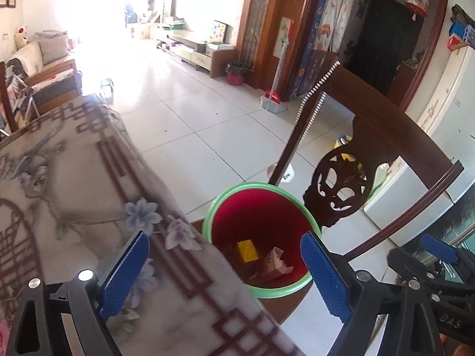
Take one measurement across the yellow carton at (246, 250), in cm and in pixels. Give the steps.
Real span ≈ 5.6 cm
Opposite edges: (243, 240), (251, 262)
Apparent span = sqrt((251 - 243)^2 + (262 - 240)^2) = 23 px
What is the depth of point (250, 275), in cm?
47.4
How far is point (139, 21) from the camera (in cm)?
327.0
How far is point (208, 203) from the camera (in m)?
1.177
